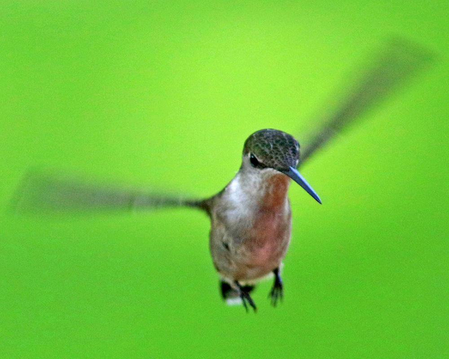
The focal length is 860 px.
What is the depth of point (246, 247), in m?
0.208
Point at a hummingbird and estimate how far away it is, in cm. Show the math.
Location: (251, 187)
Edges: (21, 212), (430, 59)
Span in the image = √((430 - 21)² + (212 - 59)²) = 437 px
Physical span ≈ 10.0 cm
Depth = focal length · physical span / span in the image = 860 · 10.0 / 437 = 19.7 cm
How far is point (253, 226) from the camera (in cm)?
20.2
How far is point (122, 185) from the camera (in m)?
0.185
